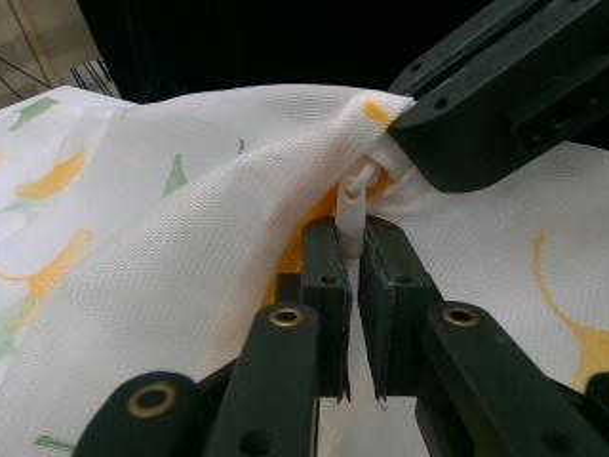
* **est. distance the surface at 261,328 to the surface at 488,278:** 9.2 cm
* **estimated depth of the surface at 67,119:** 32.6 cm
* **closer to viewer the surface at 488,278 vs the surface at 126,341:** The surface at 126,341
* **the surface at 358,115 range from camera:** 9.9 cm
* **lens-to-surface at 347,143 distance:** 9.9 cm
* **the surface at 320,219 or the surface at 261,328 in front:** The surface at 261,328
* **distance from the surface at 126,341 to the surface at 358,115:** 7.7 cm
